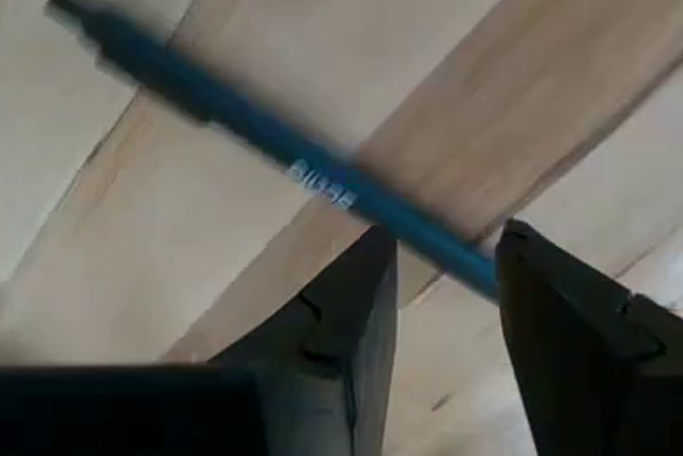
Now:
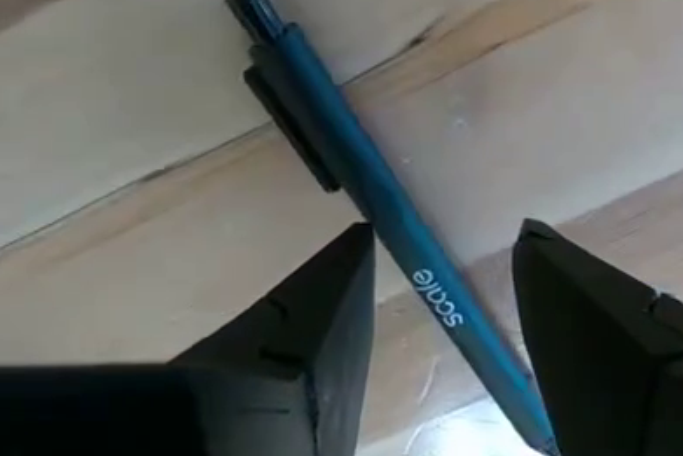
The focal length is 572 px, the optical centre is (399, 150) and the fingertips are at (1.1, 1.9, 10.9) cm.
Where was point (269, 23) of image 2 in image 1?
[90, 13]
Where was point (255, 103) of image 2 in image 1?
[123, 74]
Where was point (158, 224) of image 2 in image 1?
[118, 188]
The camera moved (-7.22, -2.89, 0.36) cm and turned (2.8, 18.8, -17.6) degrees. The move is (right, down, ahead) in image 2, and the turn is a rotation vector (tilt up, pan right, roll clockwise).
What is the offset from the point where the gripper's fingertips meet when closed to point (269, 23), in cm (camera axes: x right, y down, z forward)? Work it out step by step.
Match in image 1: (90, 13)
Lens distortion: small
Corrected for the turn = (90, 13) rotated by (-2.8, -18.8, 17.6) degrees = (-130, -132)
Shift in x = -130 − 269 = -399 px
Pixels from centre = -130 − 399 = -529 px
Depth = (focal length × move right − pixels from centre × move ahead) / shift = (572 × (-7.22) − (-529) × 0.36) / (-399) = (-4129.84 − (-190.44)) / (-399) = -3939.4 / (-399) = 9.9 cm
Right of the camera = (x − centre x) × depth / focal length = (269 − 399) × 9.9 / 572 = -2.2 cm
Down from the camera = (y − centre y) × depth / focal length = (23 − 150) × 9.9 / 572 = -2.2 cm
Offset = (right, down, depth) − fingertips = (-2.2, -2.2, 9.9) − (1.1, 1.9, 10.9) = (-3.3, -4.1, -1.0) cm
Between the fingers? no
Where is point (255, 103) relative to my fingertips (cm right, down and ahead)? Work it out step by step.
Match in image 1: (123, 74)
Lens distortion: small
Corrected for the turn = (123, 74) rotated by (-2.8, -18.8, 17.6) degrees = (-110, -45)
Shift in x = -110 − 255 = -365 px
Pixels from centre = -110 − 399 = -509 px
Depth = (focal length × move right − pixels from centre × move ahead) / shift = (572 × (-7.22) − (-509) × 0.36) / (-365) = (-4129.84 − (-183.24)) / (-365) = -3946.6 / (-365) = 10.8 cm
Right of the camera = (x − centre x) × depth / focal length = (255 − 399) × 10.8 / 572 = -2.7 cm
Down from the camera = (y − centre y) × depth / focal length = (103 − 150) × 10.8 / 572 = -0.9 cm
Offset = (right, down, depth) − fingertips = (-2.7, -0.9, 10.8) − (1.1, 1.9, 10.9) = (-3.8, -2.8, -0.1) cm
Between the fingers? no
